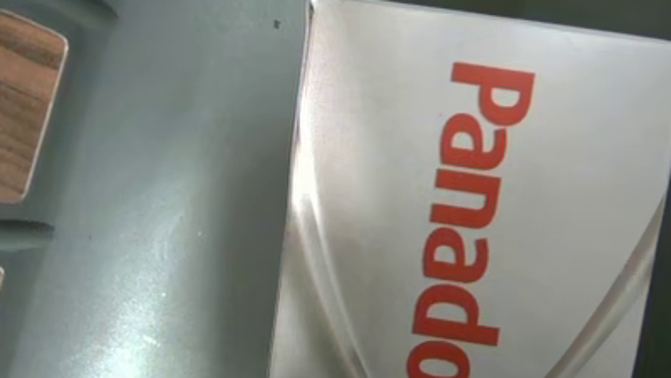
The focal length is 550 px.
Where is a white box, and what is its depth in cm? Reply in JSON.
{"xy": [489, 125], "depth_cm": 6.9}
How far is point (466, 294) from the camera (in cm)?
7.1
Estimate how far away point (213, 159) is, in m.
0.098
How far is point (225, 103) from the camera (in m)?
0.097
